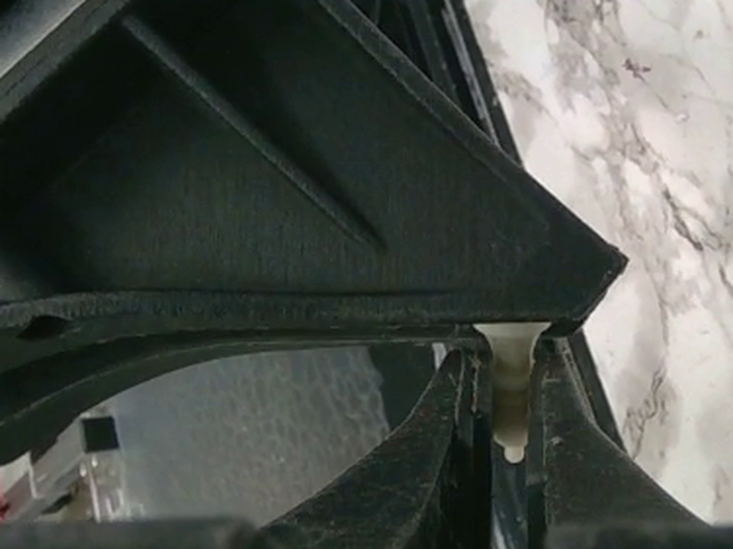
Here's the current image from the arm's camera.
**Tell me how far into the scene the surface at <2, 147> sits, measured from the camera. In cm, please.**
12.8 cm

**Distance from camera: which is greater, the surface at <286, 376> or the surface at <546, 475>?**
the surface at <286, 376>

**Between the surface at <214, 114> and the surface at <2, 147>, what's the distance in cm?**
2.8 cm

